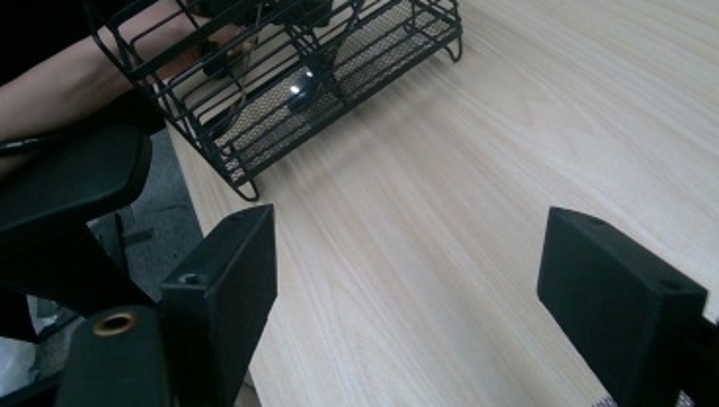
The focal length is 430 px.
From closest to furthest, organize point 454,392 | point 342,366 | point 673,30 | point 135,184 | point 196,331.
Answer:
point 196,331 → point 454,392 → point 342,366 → point 673,30 → point 135,184

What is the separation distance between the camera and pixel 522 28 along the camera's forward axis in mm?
332

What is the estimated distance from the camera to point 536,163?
0.871ft

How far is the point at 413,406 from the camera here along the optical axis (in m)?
0.216

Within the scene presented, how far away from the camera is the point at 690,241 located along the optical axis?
21.2 centimetres

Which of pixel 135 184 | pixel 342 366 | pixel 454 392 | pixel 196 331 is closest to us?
pixel 196 331

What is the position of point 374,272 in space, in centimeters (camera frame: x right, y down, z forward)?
(0.9, 4.3, 26.3)

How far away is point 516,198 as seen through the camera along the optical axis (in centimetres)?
25.7

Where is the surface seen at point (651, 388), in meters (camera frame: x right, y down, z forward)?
(0.049, 0.031, 0.070)

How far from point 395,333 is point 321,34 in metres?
0.307

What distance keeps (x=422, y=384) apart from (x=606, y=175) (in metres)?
0.160

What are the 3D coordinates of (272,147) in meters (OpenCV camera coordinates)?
(-0.069, -0.044, 0.340)

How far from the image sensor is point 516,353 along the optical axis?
0.213m

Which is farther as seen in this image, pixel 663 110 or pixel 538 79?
pixel 538 79

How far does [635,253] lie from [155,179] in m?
1.624

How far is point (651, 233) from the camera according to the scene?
221 mm

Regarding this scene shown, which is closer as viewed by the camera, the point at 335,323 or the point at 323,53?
the point at 335,323

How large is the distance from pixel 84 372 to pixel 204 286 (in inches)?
0.73

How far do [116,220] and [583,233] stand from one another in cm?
157.1

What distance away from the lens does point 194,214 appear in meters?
1.354

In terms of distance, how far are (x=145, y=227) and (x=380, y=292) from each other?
1.337m

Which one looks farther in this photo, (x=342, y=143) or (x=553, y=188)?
(x=342, y=143)

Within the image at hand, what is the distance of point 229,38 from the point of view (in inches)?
14.36
